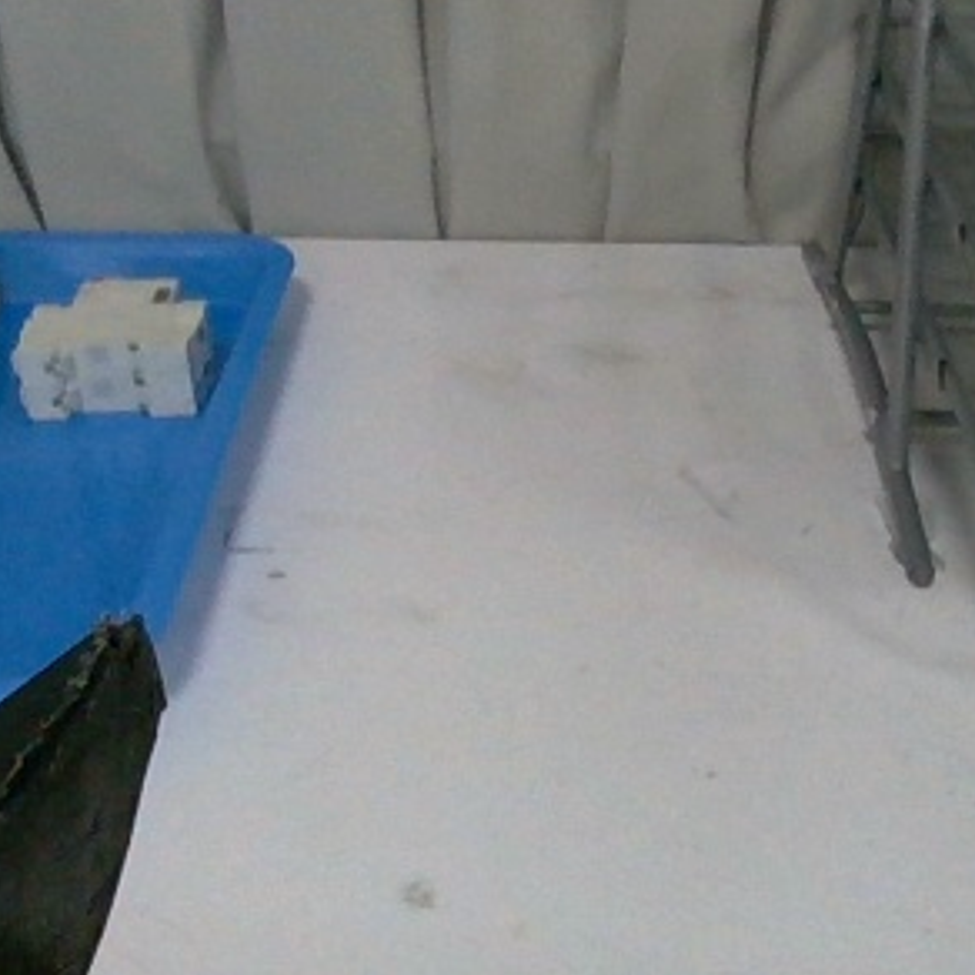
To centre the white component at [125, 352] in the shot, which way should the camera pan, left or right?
left
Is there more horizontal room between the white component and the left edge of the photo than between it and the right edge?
no
